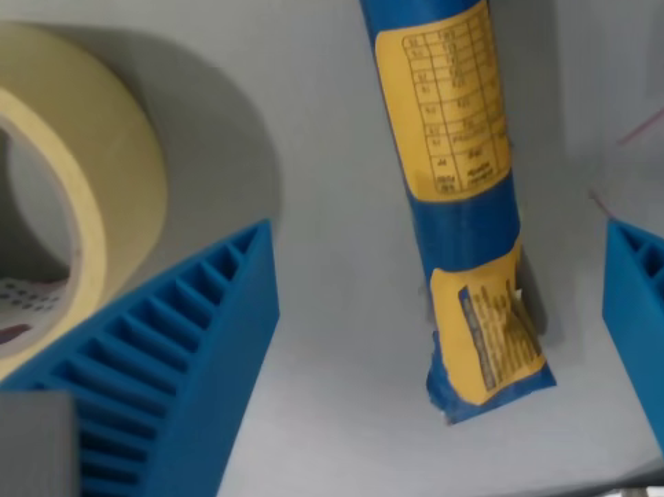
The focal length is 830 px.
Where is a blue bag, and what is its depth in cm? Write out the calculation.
Pixel: (452, 159)
Endpoints: (402, 170), (511, 151)
Span in the image = √((511 − 402)² + (170 − 151)²) = 111 px
Actual span ≈ 3.1 cm
Distance from the camera = focal length × actual span / span in the image = 830 × 3.1 / 111 = 23.2 cm
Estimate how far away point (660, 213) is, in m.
0.27
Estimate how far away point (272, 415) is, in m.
0.30
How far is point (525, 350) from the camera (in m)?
0.26
